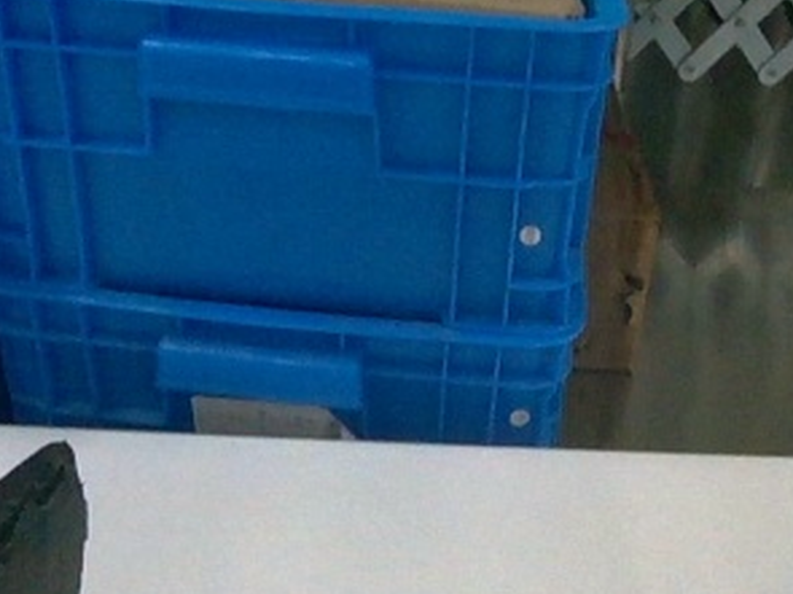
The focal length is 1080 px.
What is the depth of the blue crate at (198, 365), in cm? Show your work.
Actual size ≈ 29.8 cm
Opposite edges: (1, 350), (564, 393)
Size in the image = sqrt((564 - 1)^2 + (393 - 350)^2) = 565 px
Depth = focal length * actual size / size in the image = 1080 * 29.8 / 565 = 57.0 cm
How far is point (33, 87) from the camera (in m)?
0.499
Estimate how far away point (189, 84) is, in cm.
47.7
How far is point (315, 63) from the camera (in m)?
0.467
